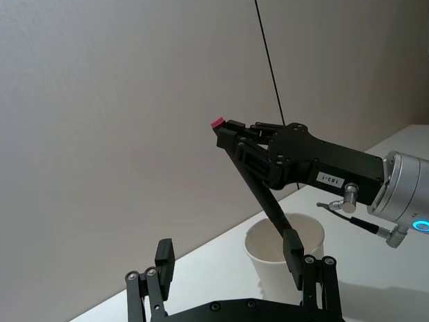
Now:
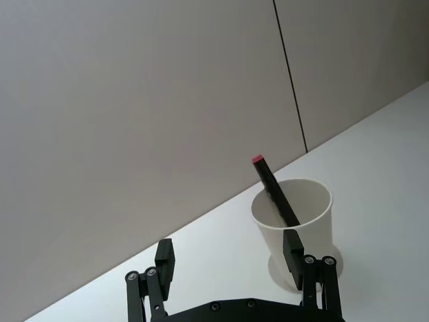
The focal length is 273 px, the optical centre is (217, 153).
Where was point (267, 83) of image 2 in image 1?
[261, 121]
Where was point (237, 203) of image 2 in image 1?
[230, 238]
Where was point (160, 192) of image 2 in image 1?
[154, 224]
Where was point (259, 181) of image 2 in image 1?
[252, 215]
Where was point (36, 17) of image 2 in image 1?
[51, 55]
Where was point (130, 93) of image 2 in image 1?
[131, 126]
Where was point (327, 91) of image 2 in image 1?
[318, 130]
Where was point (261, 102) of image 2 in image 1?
hidden
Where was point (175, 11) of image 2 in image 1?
[178, 54]
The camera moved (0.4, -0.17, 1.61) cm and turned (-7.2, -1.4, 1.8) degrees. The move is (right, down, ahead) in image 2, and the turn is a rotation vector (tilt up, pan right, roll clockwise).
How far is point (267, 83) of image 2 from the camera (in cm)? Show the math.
Match in image 1: (261, 121)
Lens distortion: small
Corrected for the turn = (261, 121) rotated by (7.2, 1.4, -1.8) degrees = (267, 84)
Parallax in y = 84 - 83 = 1 px, too small to triangulate
Depth by eye ≈ 53.0 cm
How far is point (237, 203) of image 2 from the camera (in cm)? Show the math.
Match in image 1: (230, 238)
Lens distortion: small
Corrected for the turn = (230, 238) rotated by (7.2, 1.4, -1.8) degrees = (238, 201)
Parallax in y = 201 - 203 = -2 px, too small to triangulate
Depth by eye ≈ 52.9 cm
